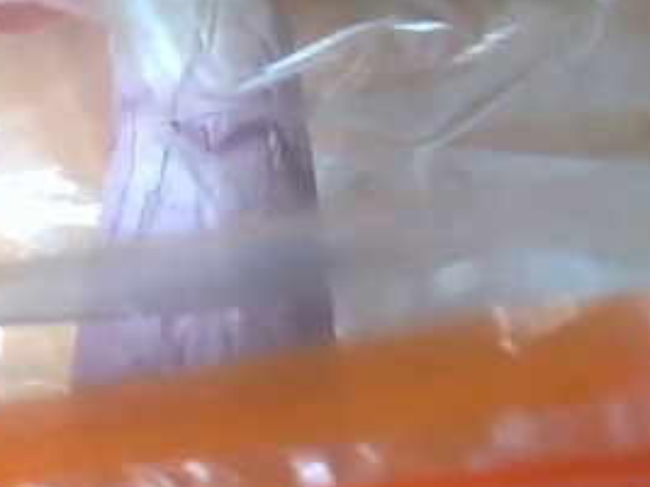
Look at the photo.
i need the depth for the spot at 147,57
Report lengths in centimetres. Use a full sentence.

Relative to the camera, the spot at 147,57 sits at a depth of 12 cm.

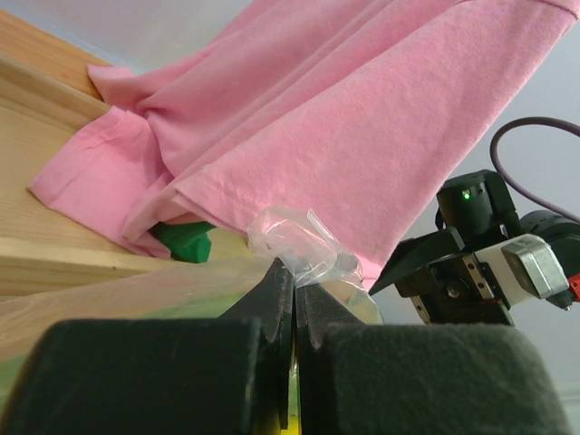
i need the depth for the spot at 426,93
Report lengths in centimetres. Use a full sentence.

Relative to the camera, the spot at 426,93 sits at a depth of 19 cm.

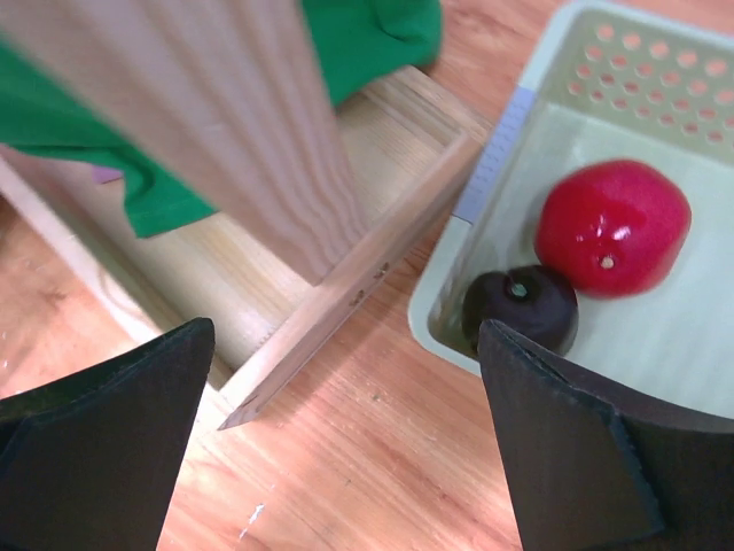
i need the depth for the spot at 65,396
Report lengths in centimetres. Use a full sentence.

Relative to the camera, the spot at 65,396 sits at a depth of 8 cm.

